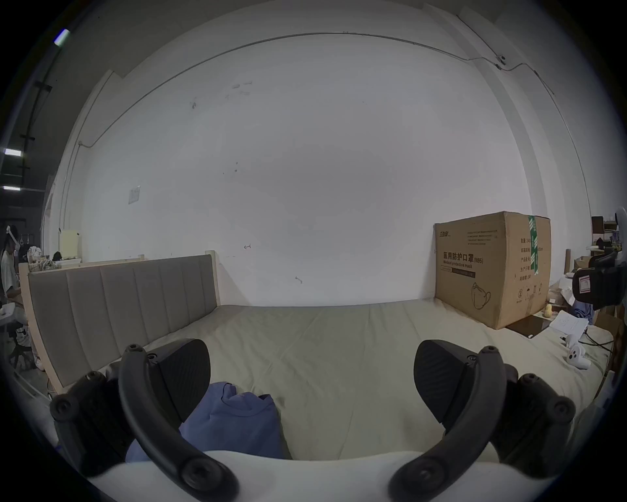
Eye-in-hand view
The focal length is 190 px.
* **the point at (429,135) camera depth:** 1.04 m
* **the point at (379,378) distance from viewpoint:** 0.42 m
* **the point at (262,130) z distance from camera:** 1.14 m
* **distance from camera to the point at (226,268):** 1.19 m
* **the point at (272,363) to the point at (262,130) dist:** 1.42 m
